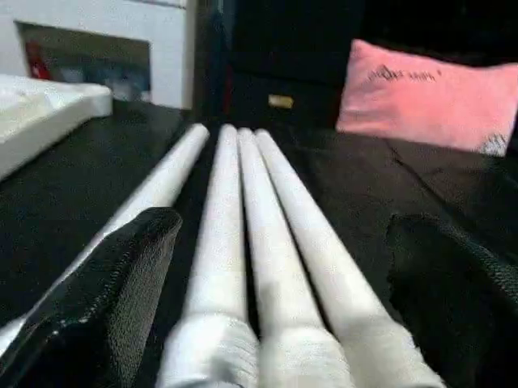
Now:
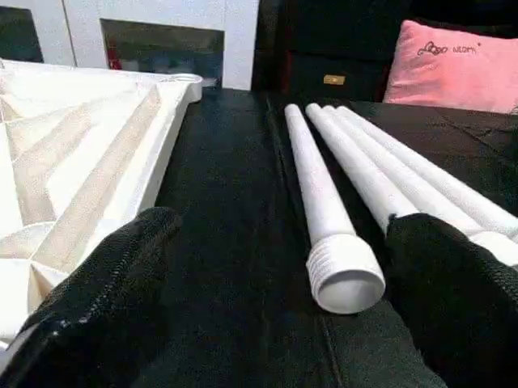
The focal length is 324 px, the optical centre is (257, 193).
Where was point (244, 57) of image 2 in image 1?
[173, 72]
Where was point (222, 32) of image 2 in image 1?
[148, 43]
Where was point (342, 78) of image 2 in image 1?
[289, 100]
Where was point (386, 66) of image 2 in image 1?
[337, 90]
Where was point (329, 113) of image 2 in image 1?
[237, 138]
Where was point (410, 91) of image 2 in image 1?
[362, 119]
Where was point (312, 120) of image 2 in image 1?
[216, 145]
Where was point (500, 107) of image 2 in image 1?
[463, 143]
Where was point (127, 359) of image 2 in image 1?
on the gripper
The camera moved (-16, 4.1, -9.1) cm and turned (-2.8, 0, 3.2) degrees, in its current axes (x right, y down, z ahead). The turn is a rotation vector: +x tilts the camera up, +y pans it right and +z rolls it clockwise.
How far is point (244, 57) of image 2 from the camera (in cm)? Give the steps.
In image 1: (173, 72)
Lens distortion: small
With the camera's turn undone = (173, 72) rotated by (2.8, 0, -3.2) degrees = (164, 59)
Shift in x = 164 − 244 = -80 px
Pixels from centre = 164 − 257 = -93 px
Depth = (focal length × move right − pixels from centre × move ahead) ÷ shift = (324 × (-16) − (-93) × (-9.1)) ÷ (-80) = (-5184 − 846.3) ÷ (-80) = -6030.3 ÷ (-80) = 75.4 cm
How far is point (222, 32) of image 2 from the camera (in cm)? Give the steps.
In image 1: (148, 43)
Lens distortion: small
With the camera's turn undone = (148, 43) rotated by (2.8, 0, -3.2) degrees = (137, 30)
Shift in x = 137 − 222 = -85 px
Pixels from centre = 137 − 257 = -120 px
Depth = (focal length × move right − pixels from centre × move ahead) ÷ shift = (324 × (-16) − (-120) × (-9.1)) ÷ (-85) = (-5184 − 1092) ÷ (-85) = -6276 ÷ (-85) = 73.8 cm
